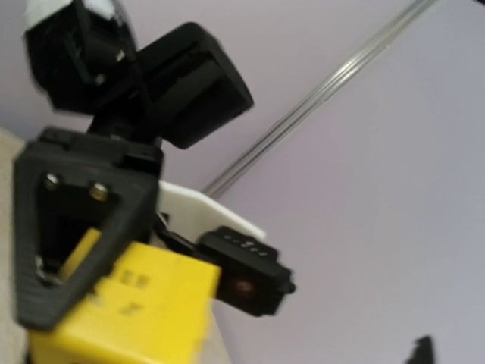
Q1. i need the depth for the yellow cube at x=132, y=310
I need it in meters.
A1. Roughly 0.13m

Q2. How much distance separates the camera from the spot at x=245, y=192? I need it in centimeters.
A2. Roughly 100cm

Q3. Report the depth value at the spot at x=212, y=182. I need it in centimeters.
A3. Roughly 106cm

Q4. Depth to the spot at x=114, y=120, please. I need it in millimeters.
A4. Roughly 245mm

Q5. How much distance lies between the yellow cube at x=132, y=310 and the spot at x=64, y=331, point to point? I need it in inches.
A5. Roughly 1in

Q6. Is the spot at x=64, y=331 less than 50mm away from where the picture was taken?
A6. No

